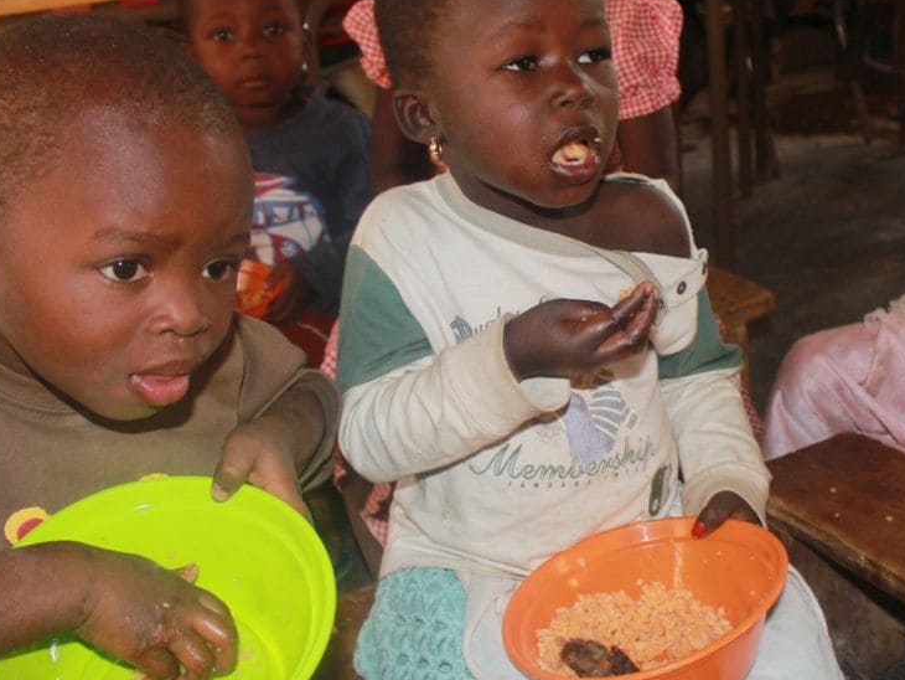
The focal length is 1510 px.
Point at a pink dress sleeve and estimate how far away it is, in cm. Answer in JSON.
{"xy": [645, 49], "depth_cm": 144.8}
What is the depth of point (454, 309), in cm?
105.7
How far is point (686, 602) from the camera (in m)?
1.012
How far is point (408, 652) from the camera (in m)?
1.033
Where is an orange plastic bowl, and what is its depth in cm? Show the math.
Pixel: (671, 562)
Edge pixels: (505, 645), (784, 577)
Span in the image = √((784 − 505)² + (645 − 577)²) = 287 px
True span ≈ 18.9 cm
Depth = focal length × true span ÷ span in the image = 1510 × 18.9 ÷ 287 = 99.4 cm
